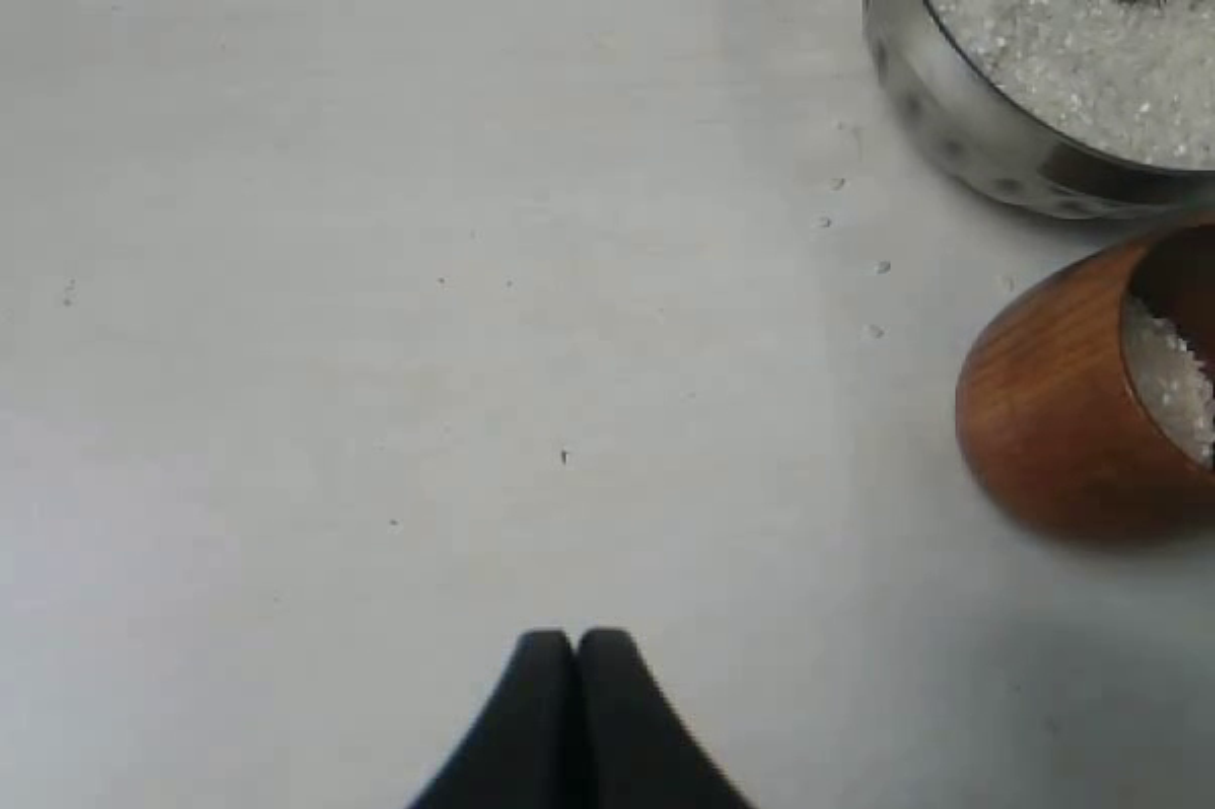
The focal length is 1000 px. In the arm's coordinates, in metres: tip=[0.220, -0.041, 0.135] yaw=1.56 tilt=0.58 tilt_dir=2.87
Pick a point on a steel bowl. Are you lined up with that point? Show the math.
Steel bowl: at (964, 122)
Where the gripper would land: (474, 671)
Error right in the picture: about 0.120 m
Error up in the picture: about 0.139 m
Picture right, in the arm's axes = (cos(yaw), sin(yaw)) = (cos(1.56), sin(1.56)) = (0.011, 1.000)
Picture up, in the arm's axes = (-sin(yaw), cos(yaw)) = (-1.000, 0.011)
Move = error right * picture right + error up * picture up = 0.120 * (0.011, 1.000) + 0.139 * (-1.000, 0.011) = (-0.138, 0.122) m
Goal = tip + move = (0.220, -0.041) + (-0.138, 0.122) = (0.082, 0.081) m
Length of the move = sqrt((-0.138)^2 + 0.122^2) = 0.184 m
Lined up (within 0.02 m)? 0.184 >= 0.02, so no
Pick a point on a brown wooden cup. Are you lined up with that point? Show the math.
Brown wooden cup: at (1059, 440)
Where the gripper would land: (474, 671)
Error right in the picture: about 0.130 m
Error up in the picture: about 0.053 m
Picture right, in the arm's axes = (cos(yaw), sin(yaw)) = (cos(1.56), sin(1.56)) = (0.011, 1.000)
Picture up, in the arm's axes = (-sin(yaw), cos(yaw)) = (-1.000, 0.011)
Move = error right * picture right + error up * picture up = 0.130 * (0.011, 1.000) + 0.053 * (-1.000, 0.011) = (-0.052, 0.131) m
Goal = tip + move = (0.220, -0.041) + (-0.052, 0.131) = (0.168, 0.090) m
Length of the move = sqrt((-0.052)^2 + 0.131^2) = 0.141 m
Lined up (within 0.02 m)? 0.141 >= 0.02, so no
